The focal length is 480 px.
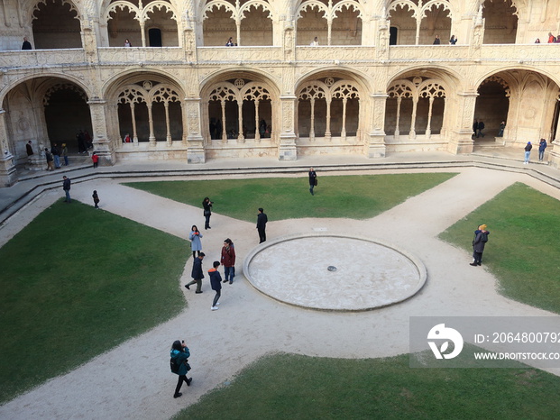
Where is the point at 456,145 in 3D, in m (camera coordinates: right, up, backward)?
(9.73, 3.55, -26.76)

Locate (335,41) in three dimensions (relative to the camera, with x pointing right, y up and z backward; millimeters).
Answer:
(3392, 10222, -29307)

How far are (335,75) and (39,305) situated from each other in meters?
19.7

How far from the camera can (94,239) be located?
15744mm

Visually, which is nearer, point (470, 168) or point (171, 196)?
point (171, 196)

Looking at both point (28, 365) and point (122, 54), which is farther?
point (122, 54)

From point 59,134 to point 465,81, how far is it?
24.1 m

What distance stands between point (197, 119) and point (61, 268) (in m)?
13.1

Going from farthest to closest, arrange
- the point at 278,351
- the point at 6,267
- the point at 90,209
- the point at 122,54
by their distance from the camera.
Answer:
the point at 122,54 > the point at 90,209 > the point at 6,267 > the point at 278,351

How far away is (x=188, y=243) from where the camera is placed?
15534 mm

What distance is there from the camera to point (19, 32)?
23052mm

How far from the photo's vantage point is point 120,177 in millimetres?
23372

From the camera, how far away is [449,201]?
64.5 ft

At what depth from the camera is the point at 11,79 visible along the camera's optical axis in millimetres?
20994

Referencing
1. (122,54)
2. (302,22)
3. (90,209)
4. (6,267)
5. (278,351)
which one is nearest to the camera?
(278,351)

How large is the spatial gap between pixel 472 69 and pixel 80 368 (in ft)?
79.6

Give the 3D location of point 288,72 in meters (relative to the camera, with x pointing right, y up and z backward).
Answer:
(0.42, 7.14, -24.97)

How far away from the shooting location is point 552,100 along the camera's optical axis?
2681 centimetres

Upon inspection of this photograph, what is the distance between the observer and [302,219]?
1758 cm

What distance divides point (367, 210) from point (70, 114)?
796 inches

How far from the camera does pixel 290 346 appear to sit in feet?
33.3

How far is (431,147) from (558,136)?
6.46m

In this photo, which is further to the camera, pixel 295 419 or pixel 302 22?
pixel 302 22
